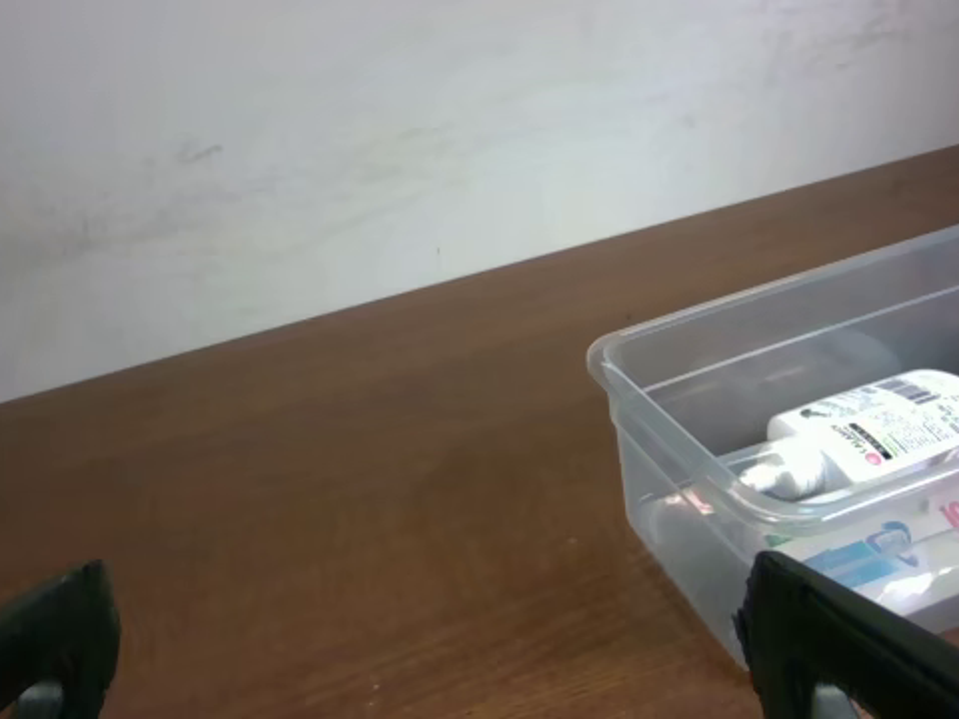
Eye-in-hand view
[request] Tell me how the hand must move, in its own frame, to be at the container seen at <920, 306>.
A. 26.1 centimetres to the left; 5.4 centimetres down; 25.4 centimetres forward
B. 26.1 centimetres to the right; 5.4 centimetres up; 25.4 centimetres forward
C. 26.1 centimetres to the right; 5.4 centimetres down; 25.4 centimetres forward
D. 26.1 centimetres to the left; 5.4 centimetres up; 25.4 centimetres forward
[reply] C.
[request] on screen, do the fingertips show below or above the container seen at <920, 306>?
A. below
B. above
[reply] A.
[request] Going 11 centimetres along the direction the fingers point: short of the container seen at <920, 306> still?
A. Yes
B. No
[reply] A.
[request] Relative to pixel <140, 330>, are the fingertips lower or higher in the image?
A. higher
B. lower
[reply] B.
